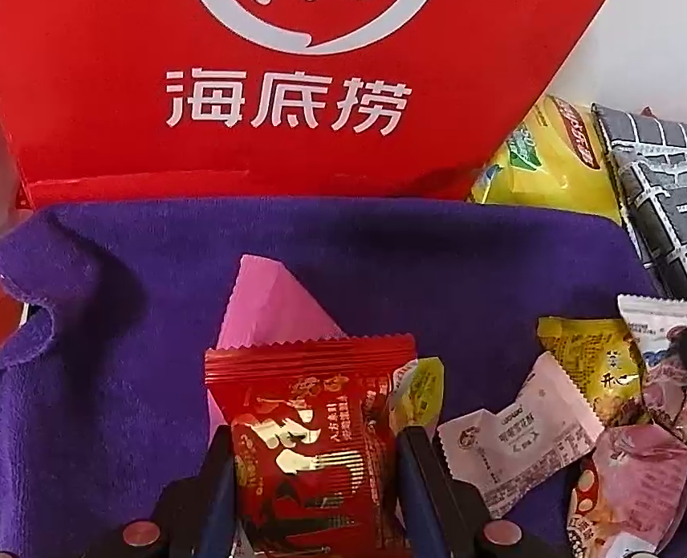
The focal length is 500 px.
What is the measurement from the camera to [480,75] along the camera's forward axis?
0.605 feet

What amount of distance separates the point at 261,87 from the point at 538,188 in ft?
0.60

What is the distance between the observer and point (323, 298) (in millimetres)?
233

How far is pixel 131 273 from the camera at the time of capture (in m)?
0.21

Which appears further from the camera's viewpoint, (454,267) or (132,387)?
(454,267)

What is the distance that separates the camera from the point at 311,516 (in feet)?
0.32

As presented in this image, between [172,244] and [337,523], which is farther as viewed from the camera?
[172,244]

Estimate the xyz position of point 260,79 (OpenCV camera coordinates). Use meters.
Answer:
(-0.030, -0.074, 0.169)

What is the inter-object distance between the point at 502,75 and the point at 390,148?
0.06 meters

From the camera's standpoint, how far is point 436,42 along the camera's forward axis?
16.8cm

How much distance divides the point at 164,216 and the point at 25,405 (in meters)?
0.10

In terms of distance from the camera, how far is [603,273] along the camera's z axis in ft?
0.90

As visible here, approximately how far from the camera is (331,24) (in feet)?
0.51

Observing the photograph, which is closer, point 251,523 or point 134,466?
point 251,523

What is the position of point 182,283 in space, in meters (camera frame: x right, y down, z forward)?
(-0.073, 0.001, 0.217)

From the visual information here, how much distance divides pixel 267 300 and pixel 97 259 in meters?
0.09

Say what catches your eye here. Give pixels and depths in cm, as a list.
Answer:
- red candy packet [316,463]: 10.0 cm
- purple cloth [136,319]: 20.2 cm

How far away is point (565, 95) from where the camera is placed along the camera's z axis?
14.17 inches
